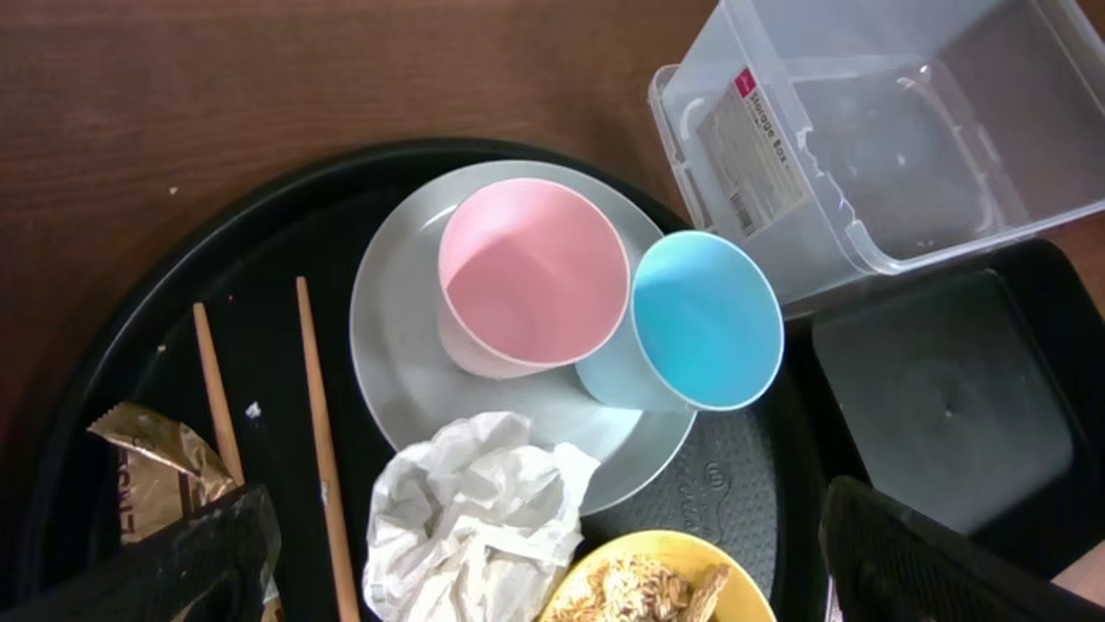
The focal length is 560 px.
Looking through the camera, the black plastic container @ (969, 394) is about 0.391 m away.
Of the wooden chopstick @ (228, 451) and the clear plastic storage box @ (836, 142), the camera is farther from the clear plastic storage box.
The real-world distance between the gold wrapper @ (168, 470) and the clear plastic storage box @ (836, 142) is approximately 0.472 m.
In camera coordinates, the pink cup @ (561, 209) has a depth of 0.235 m.
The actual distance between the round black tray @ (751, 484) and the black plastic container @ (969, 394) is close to 0.199 m.
